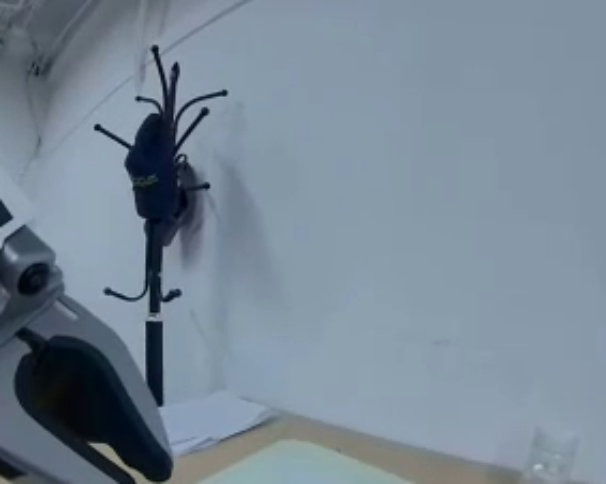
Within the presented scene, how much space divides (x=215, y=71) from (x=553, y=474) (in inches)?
54.37

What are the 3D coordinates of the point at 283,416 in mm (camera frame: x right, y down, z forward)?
(-46, 419, 708)

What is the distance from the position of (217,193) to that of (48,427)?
3.153ft

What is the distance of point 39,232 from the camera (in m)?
2.082

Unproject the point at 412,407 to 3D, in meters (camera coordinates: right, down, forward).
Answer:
(0.236, 0.332, 0.596)

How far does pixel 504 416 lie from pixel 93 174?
1.958 m

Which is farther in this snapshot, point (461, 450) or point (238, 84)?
point (238, 84)

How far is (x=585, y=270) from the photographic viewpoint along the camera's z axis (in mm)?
492

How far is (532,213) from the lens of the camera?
56.4cm

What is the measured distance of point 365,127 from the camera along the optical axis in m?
0.789

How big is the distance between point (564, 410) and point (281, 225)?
2.467ft

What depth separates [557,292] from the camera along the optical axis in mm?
509

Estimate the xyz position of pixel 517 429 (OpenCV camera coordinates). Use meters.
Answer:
(0.417, 0.321, 0.479)

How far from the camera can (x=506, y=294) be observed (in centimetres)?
55.8

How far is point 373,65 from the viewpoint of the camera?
2.651ft

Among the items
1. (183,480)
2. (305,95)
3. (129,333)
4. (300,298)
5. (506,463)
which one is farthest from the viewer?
(129,333)

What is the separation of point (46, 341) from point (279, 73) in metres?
0.996

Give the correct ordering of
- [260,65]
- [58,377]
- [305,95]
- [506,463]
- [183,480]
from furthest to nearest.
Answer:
[260,65] > [305,95] > [506,463] > [183,480] > [58,377]

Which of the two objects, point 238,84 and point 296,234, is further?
point 238,84

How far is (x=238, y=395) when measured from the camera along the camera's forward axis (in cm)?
84.7

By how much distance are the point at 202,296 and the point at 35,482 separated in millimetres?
934

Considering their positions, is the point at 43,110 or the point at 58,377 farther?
the point at 43,110

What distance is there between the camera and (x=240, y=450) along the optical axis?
0.510m
